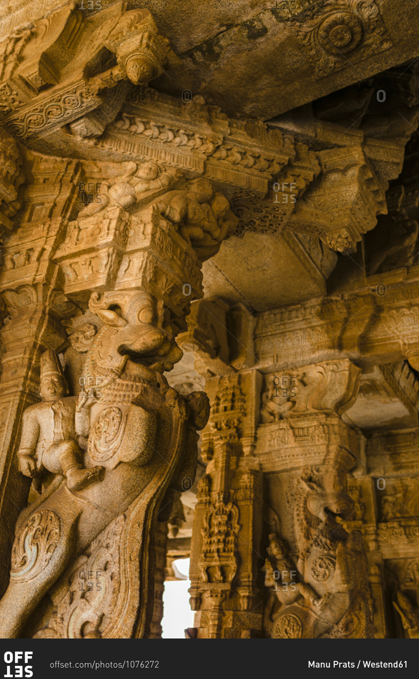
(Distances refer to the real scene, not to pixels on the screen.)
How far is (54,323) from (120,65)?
153 cm

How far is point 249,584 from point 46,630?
8.82ft

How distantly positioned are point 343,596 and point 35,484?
2.95 metres

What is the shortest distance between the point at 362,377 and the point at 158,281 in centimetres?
439

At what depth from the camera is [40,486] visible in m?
3.13

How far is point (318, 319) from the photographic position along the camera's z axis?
20.4 ft

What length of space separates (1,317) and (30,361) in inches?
17.4

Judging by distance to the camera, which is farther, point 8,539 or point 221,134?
point 221,134

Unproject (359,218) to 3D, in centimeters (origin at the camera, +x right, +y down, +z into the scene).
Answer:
(114, -91, 448)

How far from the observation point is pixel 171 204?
11.9ft

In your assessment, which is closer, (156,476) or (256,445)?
(156,476)

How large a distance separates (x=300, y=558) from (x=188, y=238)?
119 inches

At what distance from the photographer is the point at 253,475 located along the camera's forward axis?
5.69m

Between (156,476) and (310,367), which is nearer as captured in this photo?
(156,476)

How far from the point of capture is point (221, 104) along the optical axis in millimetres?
4070

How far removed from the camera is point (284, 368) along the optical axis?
6.24 m

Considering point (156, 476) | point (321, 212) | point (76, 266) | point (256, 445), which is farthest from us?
point (256, 445)

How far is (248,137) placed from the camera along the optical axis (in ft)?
13.2

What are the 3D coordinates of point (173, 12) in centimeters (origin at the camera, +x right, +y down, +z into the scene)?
(-21, -193, 349)

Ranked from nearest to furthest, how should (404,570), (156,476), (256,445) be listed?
(156,476) → (256,445) → (404,570)

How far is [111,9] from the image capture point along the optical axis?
3531 millimetres

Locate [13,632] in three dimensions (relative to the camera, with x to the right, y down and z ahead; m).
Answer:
(-0.88, 1.32, 2.69)

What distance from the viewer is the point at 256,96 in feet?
13.1
